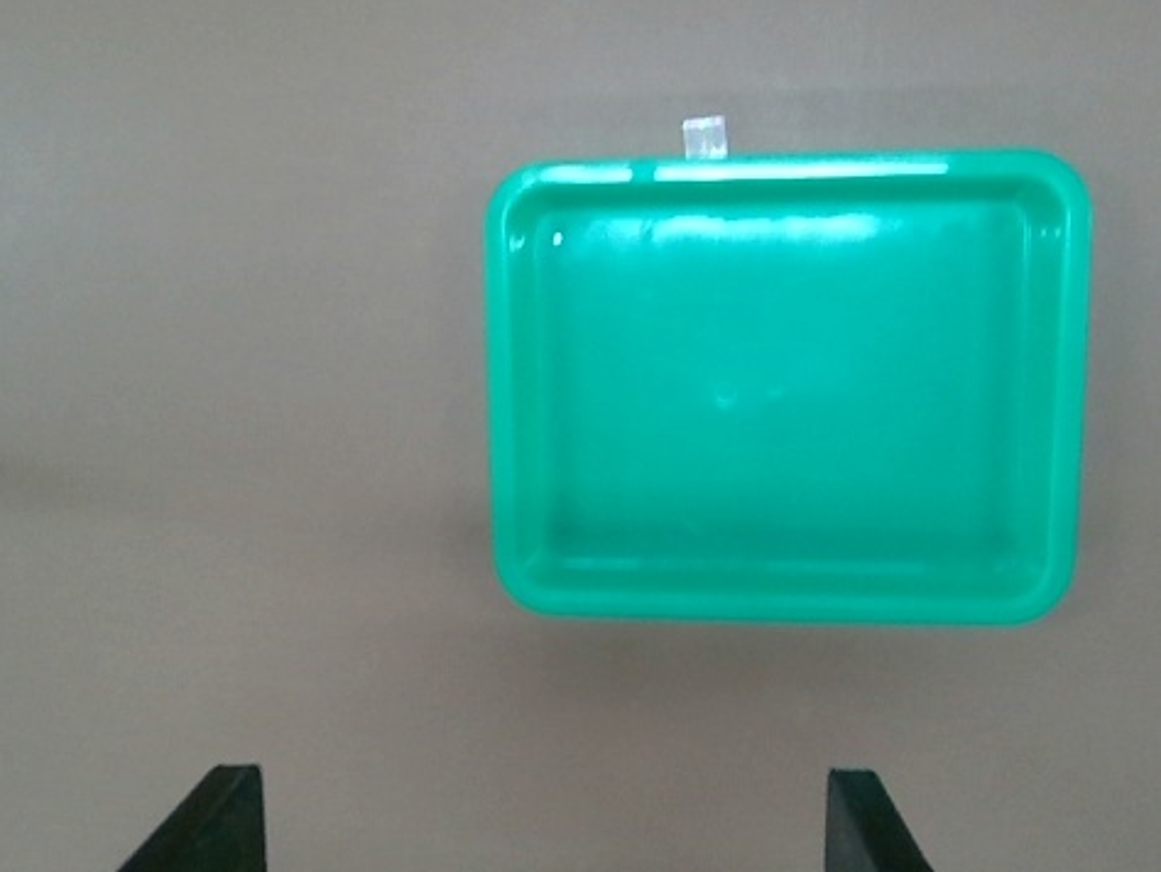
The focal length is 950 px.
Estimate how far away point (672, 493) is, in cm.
58.0
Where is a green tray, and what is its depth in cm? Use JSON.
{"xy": [787, 380], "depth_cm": 56.4}
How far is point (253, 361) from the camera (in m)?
0.601
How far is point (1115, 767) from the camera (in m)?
0.569
